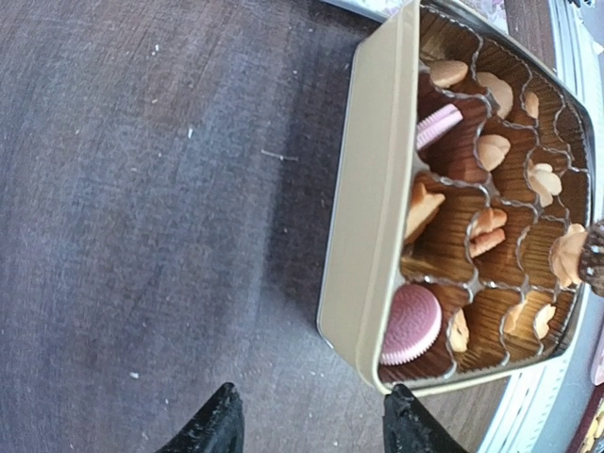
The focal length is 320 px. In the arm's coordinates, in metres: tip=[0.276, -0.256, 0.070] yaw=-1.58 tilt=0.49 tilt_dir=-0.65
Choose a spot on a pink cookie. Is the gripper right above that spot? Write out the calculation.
Pink cookie: pixel (411, 324)
Spot straight below the gripper: (275, 336)
Offset right in the image ~ 0.054 m
Offset up in the image ~ 0.013 m
Image right, in the arm's axes = (cos(yaw), sin(yaw)) = (cos(-1.58), sin(-1.58)) = (-0.009, -1.000)
Image up, in the arm's axes = (-sin(yaw), cos(yaw)) = (1.000, -0.009)
Move = offset right * image right + offset up * image up = 0.054 * (-0.009, -1.000) + 0.013 * (1.000, -0.009) = (0.013, -0.054) m
Goal = tip + move = (0.276, -0.256) + (0.013, -0.054) = (0.289, -0.310) m
Distance to move = sqrt(0.013**2 + (-0.054)**2) = 0.056 m
Lined up (within 0.02 m)? 0.056 >= 0.02, so no
